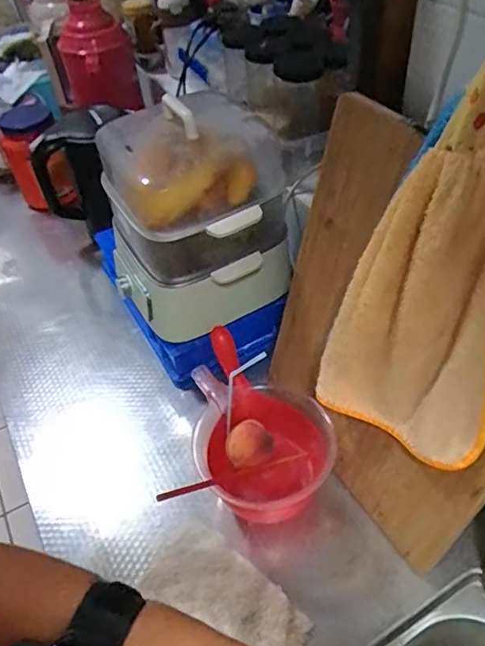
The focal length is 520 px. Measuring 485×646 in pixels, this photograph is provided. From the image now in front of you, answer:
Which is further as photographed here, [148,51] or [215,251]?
[148,51]

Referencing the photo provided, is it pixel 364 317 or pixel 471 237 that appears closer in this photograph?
pixel 471 237

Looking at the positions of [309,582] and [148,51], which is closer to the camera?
[309,582]

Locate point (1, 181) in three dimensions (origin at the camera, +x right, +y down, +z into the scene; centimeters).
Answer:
(-63.7, -37.5, 137.8)

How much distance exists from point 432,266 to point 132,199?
0.358m

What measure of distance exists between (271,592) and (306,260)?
393 mm

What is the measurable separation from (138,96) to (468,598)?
107.9 centimetres

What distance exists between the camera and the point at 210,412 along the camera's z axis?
2.187ft

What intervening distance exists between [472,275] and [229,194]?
330mm

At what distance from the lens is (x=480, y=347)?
17.69 inches

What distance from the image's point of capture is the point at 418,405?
1.747ft

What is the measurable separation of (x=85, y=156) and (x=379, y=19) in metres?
0.678

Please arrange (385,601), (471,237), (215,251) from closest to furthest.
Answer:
(471,237)
(385,601)
(215,251)

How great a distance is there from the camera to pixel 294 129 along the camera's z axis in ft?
2.650

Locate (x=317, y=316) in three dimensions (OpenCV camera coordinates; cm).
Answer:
(9.2, -0.8, 64.7)

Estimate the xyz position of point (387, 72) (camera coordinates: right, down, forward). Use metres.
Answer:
(0.146, -0.251, 0.523)

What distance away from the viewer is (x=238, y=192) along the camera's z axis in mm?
662

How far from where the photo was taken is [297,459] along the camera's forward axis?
68.5 centimetres

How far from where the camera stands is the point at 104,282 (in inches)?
42.06

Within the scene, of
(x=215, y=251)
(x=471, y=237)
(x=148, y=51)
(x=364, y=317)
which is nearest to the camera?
(x=471, y=237)

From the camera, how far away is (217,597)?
2.008 ft

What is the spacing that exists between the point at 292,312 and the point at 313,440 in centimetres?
17.4

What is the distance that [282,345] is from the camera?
722mm
